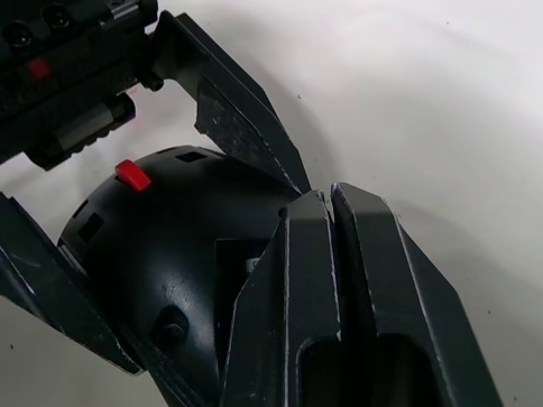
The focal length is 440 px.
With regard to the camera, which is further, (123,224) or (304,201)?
(123,224)

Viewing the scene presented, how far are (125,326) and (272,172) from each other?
0.180 feet

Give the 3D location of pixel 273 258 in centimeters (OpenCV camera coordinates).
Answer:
(0.0, 0.9, 7.0)

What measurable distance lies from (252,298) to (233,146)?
0.252 ft

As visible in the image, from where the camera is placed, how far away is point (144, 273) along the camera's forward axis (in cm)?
10.8

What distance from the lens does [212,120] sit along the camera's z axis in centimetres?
13.9

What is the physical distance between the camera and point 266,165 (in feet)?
0.41

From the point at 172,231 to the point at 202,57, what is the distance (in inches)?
2.16

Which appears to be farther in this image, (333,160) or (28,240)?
(333,160)

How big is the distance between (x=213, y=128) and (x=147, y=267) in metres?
0.05

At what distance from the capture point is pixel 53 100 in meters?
0.13

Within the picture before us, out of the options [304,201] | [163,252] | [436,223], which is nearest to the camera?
[304,201]

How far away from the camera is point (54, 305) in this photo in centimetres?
10.1

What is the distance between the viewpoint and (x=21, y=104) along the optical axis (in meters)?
0.12

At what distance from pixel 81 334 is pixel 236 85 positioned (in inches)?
3.05

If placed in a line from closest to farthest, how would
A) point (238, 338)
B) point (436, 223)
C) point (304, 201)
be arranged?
point (238, 338)
point (304, 201)
point (436, 223)

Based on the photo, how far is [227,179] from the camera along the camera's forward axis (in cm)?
12.1

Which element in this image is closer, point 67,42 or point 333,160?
point 67,42

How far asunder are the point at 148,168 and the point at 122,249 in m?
0.03

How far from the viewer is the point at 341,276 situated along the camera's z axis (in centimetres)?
7.1

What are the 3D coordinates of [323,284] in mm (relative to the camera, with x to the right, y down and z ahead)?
(7, 11, 63)

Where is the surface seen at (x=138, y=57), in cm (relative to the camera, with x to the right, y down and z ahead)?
(-4.5, -4.9, 14.3)

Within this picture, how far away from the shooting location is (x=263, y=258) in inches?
2.81
